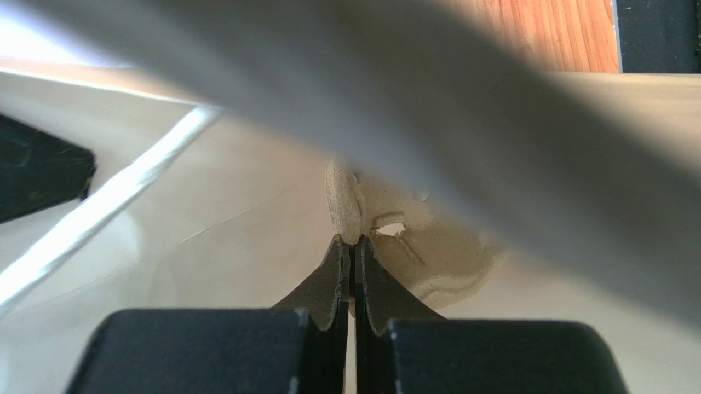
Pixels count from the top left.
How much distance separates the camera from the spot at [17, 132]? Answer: 7.1 cm.
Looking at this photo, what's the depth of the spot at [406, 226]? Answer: 16.3 cm.
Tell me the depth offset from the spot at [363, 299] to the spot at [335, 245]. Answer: 4.5 cm.
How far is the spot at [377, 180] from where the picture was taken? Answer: 15.8 cm.
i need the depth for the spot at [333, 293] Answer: 8.5 cm.
